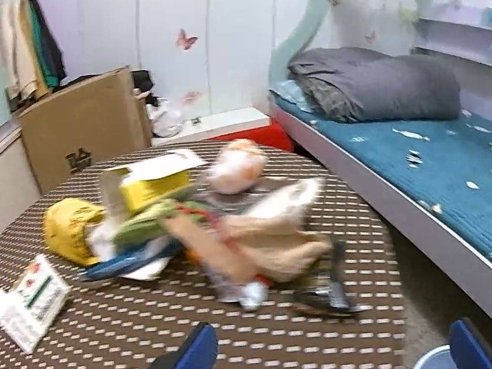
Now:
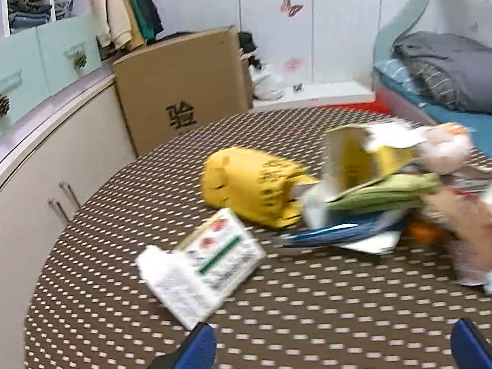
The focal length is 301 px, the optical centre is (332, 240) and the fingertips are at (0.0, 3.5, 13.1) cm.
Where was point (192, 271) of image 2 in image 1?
[23, 306]
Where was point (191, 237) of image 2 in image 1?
[20, 279]
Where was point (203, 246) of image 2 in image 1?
[27, 286]
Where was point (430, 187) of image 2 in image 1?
[166, 212]
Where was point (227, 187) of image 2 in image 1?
[57, 235]
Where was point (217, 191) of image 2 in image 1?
[52, 239]
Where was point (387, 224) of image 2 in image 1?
[156, 252]
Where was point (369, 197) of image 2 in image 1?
[129, 230]
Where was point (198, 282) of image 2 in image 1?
[27, 315]
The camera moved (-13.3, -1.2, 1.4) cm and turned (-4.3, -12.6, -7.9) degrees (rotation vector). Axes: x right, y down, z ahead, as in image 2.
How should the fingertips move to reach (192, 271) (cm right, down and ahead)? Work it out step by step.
In image 1: (23, 306)
Lens distortion: too large to triangulate
Estimated depth ≈ 18.6 cm
Right of the camera ≈ -9.4 cm
Down from the camera ≈ 2.1 cm
From the fingertips = (right, down, depth) − fingertips = (-9.4, 2.1, 18.6) − (0.0, 3.5, 13.1) = (-9.4, -1.4, 5.5) cm
Is that point where the fingertips would close? no
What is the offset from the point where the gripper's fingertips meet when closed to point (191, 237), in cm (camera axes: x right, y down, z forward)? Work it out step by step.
In image 1: (20, 279)
Lens distortion: too large to triangulate
Estimated depth ≈ 18.8 cm
Right of the camera ≈ -9.5 cm
Down from the camera ≈ -0.2 cm
From the fingertips = (right, down, depth) − fingertips = (-9.5, -0.2, 18.8) − (0.0, 3.5, 13.1) = (-9.5, -3.7, 5.7) cm
Is that point where the fingertips would close? no
